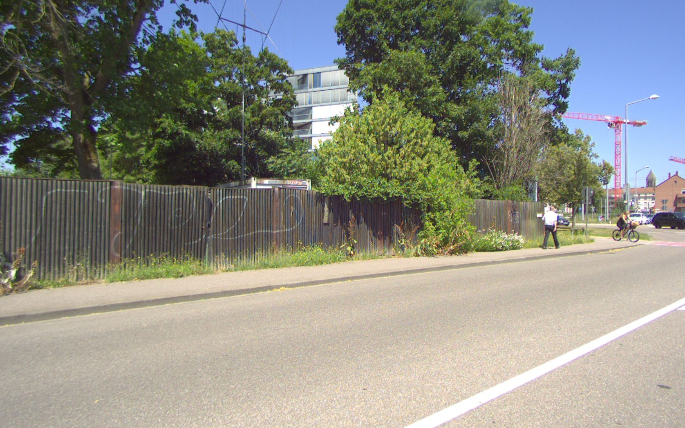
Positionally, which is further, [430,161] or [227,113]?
[227,113]

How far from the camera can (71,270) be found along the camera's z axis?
8032 millimetres

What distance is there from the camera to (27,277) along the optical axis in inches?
285

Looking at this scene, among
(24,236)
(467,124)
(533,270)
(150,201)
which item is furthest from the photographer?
(467,124)

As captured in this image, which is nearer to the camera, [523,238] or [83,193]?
[83,193]

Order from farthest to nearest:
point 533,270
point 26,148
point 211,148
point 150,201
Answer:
point 211,148, point 26,148, point 533,270, point 150,201

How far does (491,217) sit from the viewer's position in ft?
58.8

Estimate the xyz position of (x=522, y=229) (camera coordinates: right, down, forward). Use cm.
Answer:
(857, 69, 1958)

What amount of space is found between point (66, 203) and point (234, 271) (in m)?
3.71

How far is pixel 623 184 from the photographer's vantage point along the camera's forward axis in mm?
26179

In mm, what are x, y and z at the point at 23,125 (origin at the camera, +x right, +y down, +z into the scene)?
(-13155, -3516, 15984)

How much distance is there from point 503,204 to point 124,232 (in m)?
15.7

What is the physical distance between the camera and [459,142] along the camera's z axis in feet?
71.4

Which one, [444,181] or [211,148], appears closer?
[444,181]

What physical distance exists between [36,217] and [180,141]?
19674mm

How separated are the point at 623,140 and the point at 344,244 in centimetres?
2917

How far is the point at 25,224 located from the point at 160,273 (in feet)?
8.77

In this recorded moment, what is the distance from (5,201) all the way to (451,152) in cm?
1821

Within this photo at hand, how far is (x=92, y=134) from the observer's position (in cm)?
1617

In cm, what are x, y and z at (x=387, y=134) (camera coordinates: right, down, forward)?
(214, -363, 1921)

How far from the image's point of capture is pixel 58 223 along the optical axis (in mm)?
7904

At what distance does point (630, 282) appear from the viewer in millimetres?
9058

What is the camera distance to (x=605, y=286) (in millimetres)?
8438
